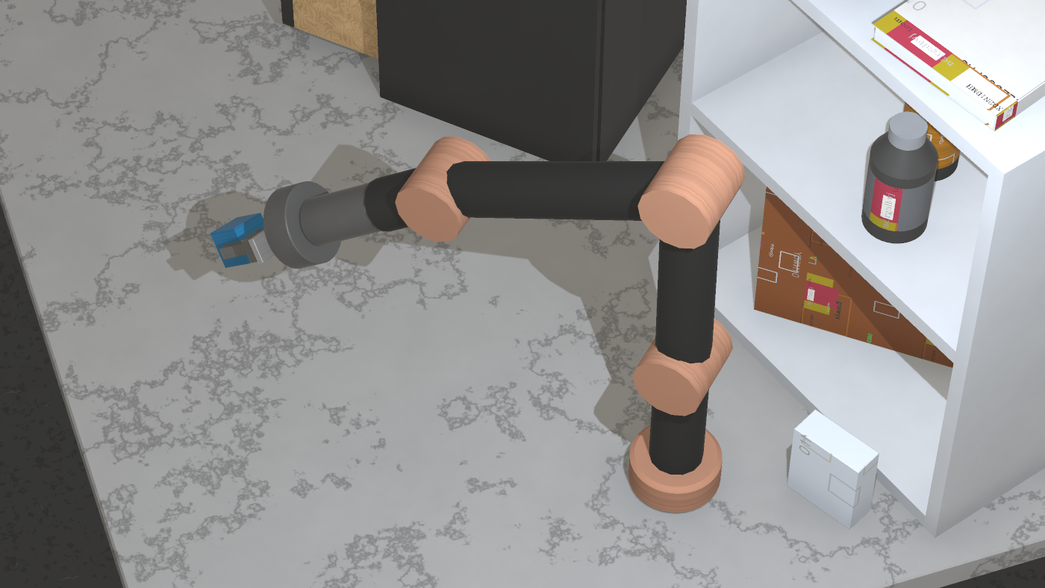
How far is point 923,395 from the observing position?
260.1 centimetres

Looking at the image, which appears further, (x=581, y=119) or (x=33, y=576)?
(x=33, y=576)

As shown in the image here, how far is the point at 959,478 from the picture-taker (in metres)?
2.474

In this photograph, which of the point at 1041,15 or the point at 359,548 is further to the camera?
the point at 359,548

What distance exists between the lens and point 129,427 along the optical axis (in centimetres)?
259.2

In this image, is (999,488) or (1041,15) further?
(999,488)

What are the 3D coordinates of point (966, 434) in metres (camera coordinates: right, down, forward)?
(0.360, 0.114, 2.425)

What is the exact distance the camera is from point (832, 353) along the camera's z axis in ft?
8.631

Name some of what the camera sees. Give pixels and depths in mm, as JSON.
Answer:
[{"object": "box", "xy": [832, 468], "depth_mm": 2489}]

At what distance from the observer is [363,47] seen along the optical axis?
2855 millimetres

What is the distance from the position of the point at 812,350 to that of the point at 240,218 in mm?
515

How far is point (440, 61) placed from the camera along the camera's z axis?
2769 millimetres

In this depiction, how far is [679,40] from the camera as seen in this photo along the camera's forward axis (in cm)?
287.5

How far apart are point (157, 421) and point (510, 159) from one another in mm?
436

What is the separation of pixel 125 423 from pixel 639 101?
1.930 feet

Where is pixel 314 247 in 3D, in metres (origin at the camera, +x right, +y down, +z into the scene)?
(-0.178, -0.040, 2.558)

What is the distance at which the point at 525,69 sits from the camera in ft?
8.923

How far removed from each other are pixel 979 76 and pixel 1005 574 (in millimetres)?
1169
